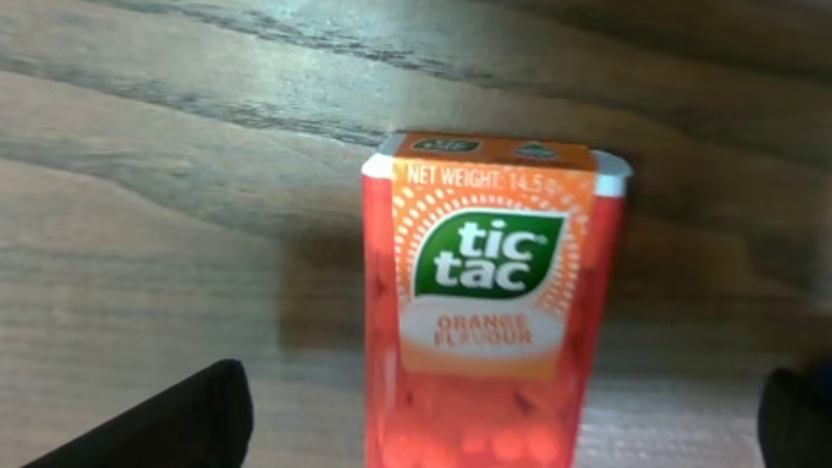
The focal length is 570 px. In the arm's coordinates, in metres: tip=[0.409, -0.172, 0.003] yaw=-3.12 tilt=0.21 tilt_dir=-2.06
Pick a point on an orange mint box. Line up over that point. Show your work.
Orange mint box: pixel (489, 321)
Spot straight below the gripper: (494, 402)
Error right in the image ≈ -0.001 m
Error up in the image ≈ 0.019 m
Image right, in the arm's axes = (cos(yaw), sin(yaw)) = (cos(-3.12), sin(-3.12)) = (-1.000, -0.022)
Image up, in the arm's axes = (-sin(yaw), cos(yaw)) = (0.022, -1.000)
Move = error right * image right + error up * image up = -0.001 * (-1.000, -0.022) + 0.019 * (0.022, -1.000) = (0.001, -0.019) m
Goal = tip + move = (0.409, -0.172) + (0.001, -0.019) = (0.410, -0.191) m
Distance to move = sqrt(0.001^2 + (-0.019)^2) = 0.019 m
Lined up to begin with (within 0.02 m)? 0.019 < 0.02, so yes
